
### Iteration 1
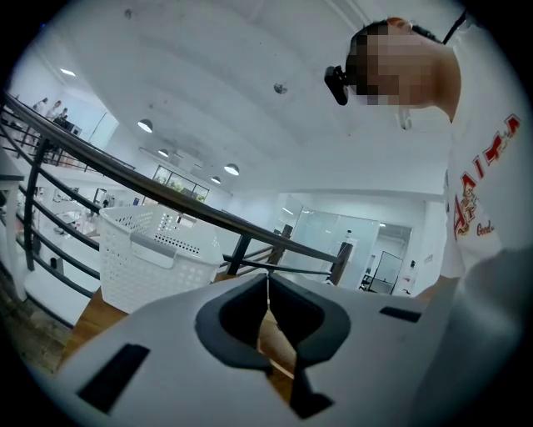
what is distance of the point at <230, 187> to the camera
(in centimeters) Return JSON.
{"estimate_cm": 643}

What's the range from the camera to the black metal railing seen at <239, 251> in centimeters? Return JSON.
{"estimate_cm": 72}

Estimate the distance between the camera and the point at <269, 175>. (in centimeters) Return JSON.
{"estimate_cm": 421}

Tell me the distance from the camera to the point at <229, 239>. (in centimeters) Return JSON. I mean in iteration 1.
{"estimate_cm": 219}


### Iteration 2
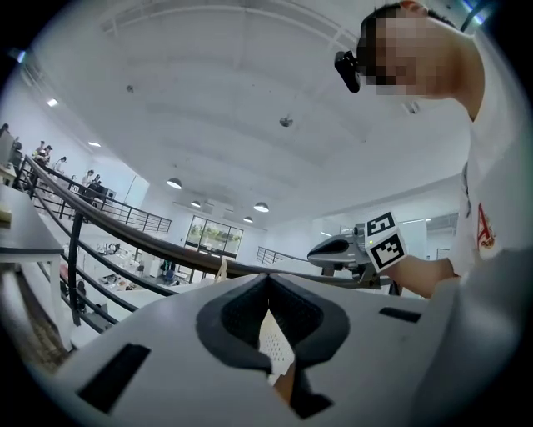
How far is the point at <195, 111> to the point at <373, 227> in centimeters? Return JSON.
{"estimate_cm": 382}

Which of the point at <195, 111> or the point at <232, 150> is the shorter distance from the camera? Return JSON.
{"estimate": "point at <195, 111>"}

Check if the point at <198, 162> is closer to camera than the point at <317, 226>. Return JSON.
{"estimate": false}

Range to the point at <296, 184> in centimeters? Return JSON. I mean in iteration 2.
{"estimate_cm": 452}

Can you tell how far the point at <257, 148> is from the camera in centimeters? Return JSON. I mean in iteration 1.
{"estimate_cm": 431}

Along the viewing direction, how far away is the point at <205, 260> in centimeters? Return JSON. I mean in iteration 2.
{"estimate_cm": 52}

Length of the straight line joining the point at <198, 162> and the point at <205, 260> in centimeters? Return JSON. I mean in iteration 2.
{"estimate_cm": 493}

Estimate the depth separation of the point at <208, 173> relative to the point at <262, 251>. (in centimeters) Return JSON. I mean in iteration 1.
{"estimate_cm": 337}

